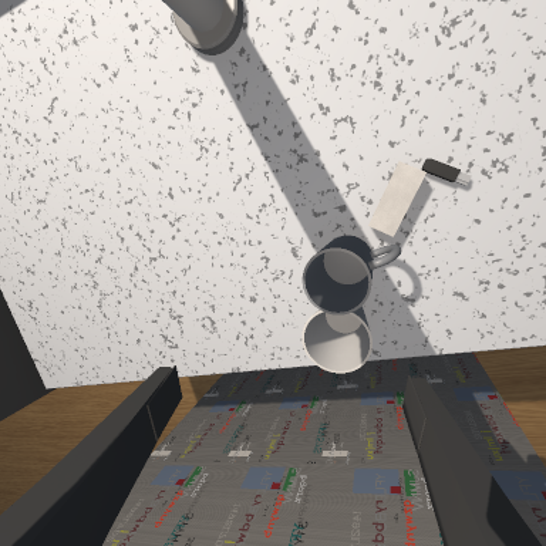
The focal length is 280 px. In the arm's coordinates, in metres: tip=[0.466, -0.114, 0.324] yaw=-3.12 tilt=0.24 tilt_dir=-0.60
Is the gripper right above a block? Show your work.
Block: at (397, 198)
Spot straight below the gripper: (353, 256)
Gap right in the picture: about 0.051 m
Gap up in the picture: about 0.080 m
Picture right, in the arm's axes = (cos(yaw), sin(yaw)) = (cos(-3.12), sin(-3.12)) = (-1.000, -0.022)
Picture up, in the arm's axes = (-sin(yaw), cos(yaw)) = (0.022, -1.000)
Move = gap right * picture right + gap up * picture up = 0.051 * (-1.000, -0.022) + 0.080 * (0.022, -1.000) = (-0.049, -0.081) m
Target = tip + move = (0.466, -0.114) + (-0.049, -0.081) = (0.417, -0.195) m
Length of the move = sqrt((-0.049)^2 + (-0.081)^2) = 0.095 m
Lined up (within 0.02 m)? 0.095 >= 0.02, so no
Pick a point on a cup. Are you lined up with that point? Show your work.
Cup: at (337, 340)
Spot straight below the gripper: (353, 256)
Gap right in the picture: about -0.013 m
Gap up in the picture: about -0.122 m
Picture right, in the arm's axes = (cos(yaw), sin(yaw)) = (cos(-3.12), sin(-3.12)) = (-1.000, -0.022)
Picture up, in the arm's axes = (-sin(yaw), cos(yaw)) = (0.022, -1.000)
Move = gap right * picture right + gap up * picture up = -0.013 * (-1.000, -0.022) + (-0.122) * (0.022, -1.000) = (0.010, 0.122) m
Target = tip + move = (0.466, -0.114) + (0.010, 0.122) = (0.476, 0.008) m
Length of the move = sqrt(0.010^2 + 0.122^2) = 0.122 m
Lined up (within 0.02 m)? 0.122 >= 0.02, so no
